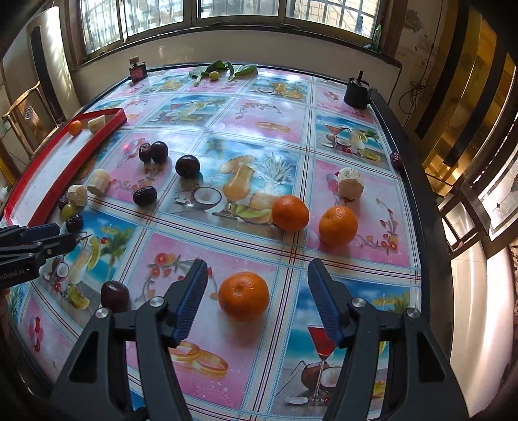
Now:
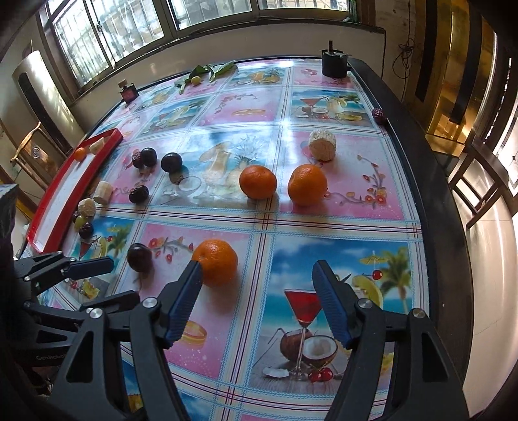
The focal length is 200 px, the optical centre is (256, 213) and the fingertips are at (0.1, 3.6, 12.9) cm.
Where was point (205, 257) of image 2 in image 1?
[239, 293]
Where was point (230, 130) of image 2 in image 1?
[253, 142]
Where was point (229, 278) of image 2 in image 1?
[258, 315]
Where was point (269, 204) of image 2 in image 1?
[297, 237]
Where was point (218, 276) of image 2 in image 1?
[247, 312]
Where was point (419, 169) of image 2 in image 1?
[426, 220]
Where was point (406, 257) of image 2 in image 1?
[408, 300]
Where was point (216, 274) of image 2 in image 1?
[246, 309]
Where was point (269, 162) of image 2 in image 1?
[296, 190]
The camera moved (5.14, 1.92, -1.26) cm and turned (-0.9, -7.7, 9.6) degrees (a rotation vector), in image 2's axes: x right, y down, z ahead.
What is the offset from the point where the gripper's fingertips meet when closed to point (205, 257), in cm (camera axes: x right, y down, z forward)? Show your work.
In image 1: (239, 293)
Lens distortion: small
Without the rotation = (239, 293) rotated by (0.9, 7.7, -9.6) degrees = (279, 289)
Parallax in x = 279 - 205 = 74 px
Pixels from centre = 279 - 256 = 23 px
Depth = (focal length * move right - pixels from centre * move ahead) / parallax = (200 * 5.14 - 23 * (-1.26)) / 74 = (1028 - (-28.98)) / 74 = 1056.98 / 74 = 14.3 cm
Right of the camera ~ -3.8 cm
Down from the camera ~ 3.3 cm
Offset = (right, down, depth) - fingertips = (-3.8, 3.3, 14.3) - (0.1, 3.6, 12.9) = (-3.9, -0.3, 1.4) cm
Between the fingers? maybe
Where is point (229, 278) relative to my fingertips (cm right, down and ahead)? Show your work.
In image 1: (258, 315)
Lens distortion: small
Without the rotation = (258, 315) rotated by (0.9, 7.7, -9.6) degrees = (302, 309)
Parallax in x = 302 - 229 = 73 px
Pixels from centre = 302 - 256 = 46 px
Depth = (focal length * move right - pixels from centre * move ahead) / parallax = (200 * 5.14 - 46 * (-1.26)) / 73 = (1028 - (-57.96)) / 73 = 1085.96 / 73 = 14.9 cm
Right of the camera ~ -2.1 cm
Down from the camera ~ 5.1 cm
Offset = (right, down, depth) - fingertips = (-2.1, 5.1, 14.9) - (0.1, 3.6, 12.9) = (-2.2, 1.5, 2.0) cm
Between the fingers? no
